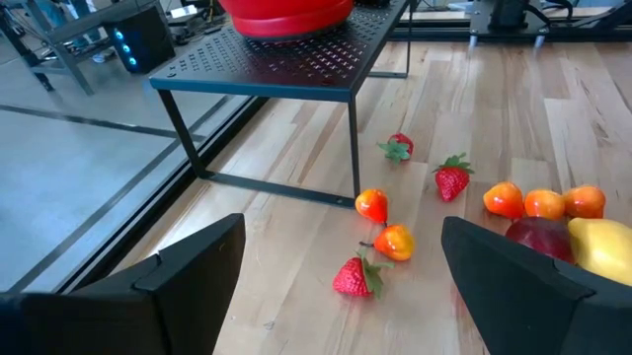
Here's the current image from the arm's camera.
Query: By how much, and which way, is the strawberry located at 452,172 off to the side of the gripper, in centimeters?
Result: right 12.6 centimeters
Query: What is the distance that the fingertips are from the black perforated metal stand located at 314,68, in centimeters?
Result: 21.7 centimeters
Query: How far is it, along the gripper's heading, from the fingertips to the strawberry located at 452,172, in centimeters?
Result: 21.1 centimeters
